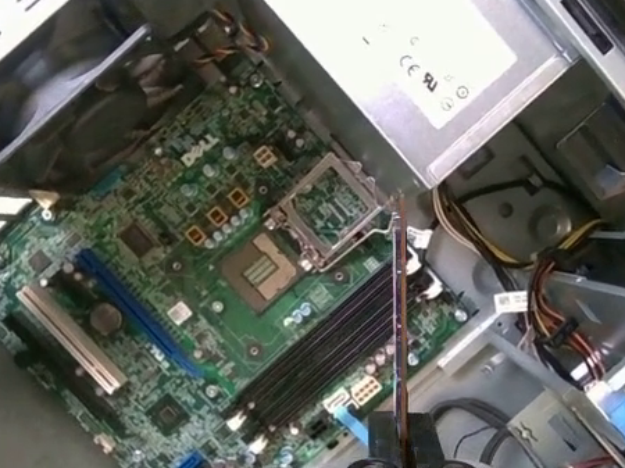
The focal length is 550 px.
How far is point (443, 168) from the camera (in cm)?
22.0
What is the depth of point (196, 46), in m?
0.299
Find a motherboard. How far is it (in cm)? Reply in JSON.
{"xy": [200, 306], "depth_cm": 36.2}
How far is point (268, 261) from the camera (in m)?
0.361
